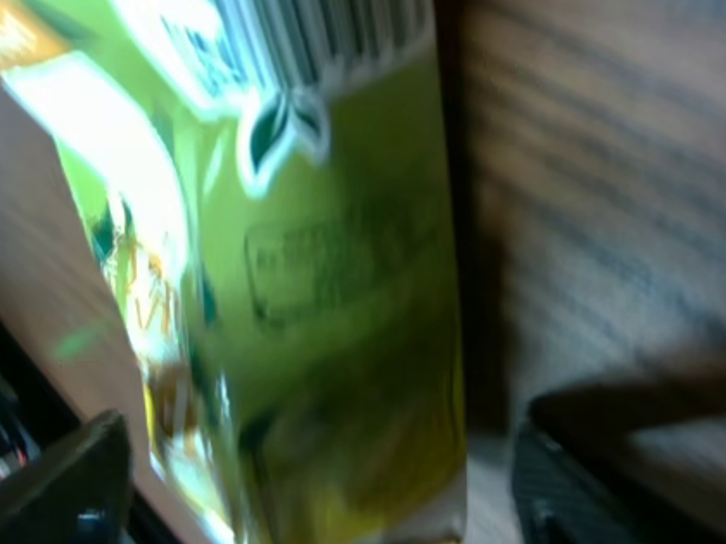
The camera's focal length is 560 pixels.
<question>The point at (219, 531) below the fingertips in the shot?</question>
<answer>yes</answer>
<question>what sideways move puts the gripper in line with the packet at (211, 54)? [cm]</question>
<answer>left by 1.1 centimetres</answer>
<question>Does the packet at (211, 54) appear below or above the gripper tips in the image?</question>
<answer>above</answer>
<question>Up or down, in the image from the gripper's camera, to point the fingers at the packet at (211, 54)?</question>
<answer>up</answer>
